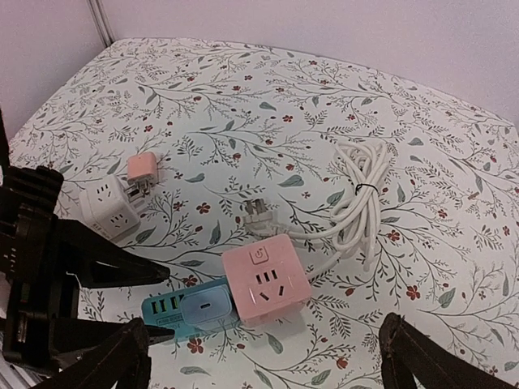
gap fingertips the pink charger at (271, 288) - 4.4 inches
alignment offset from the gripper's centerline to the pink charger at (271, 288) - right: 0.3 inches, down: 2.5 inches
